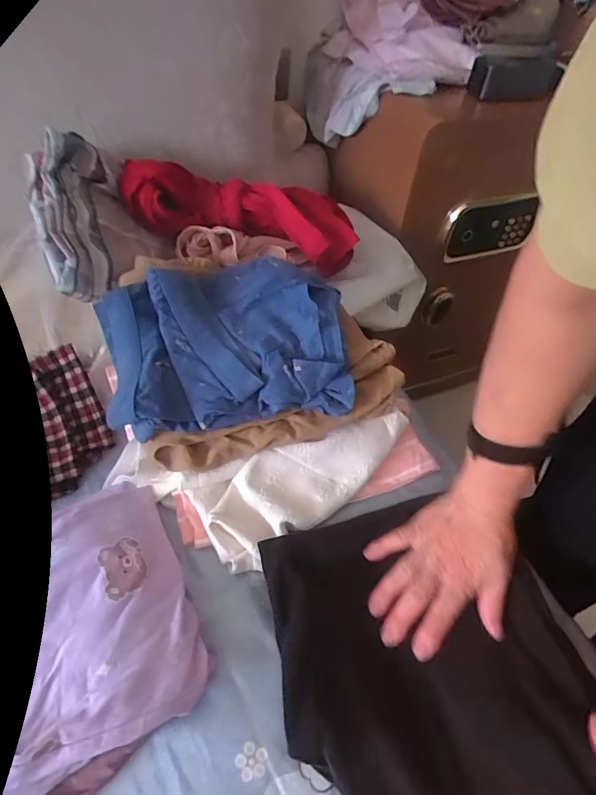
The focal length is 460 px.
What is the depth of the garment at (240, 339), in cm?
52.2
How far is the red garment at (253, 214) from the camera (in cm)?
68.9
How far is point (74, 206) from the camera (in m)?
0.553
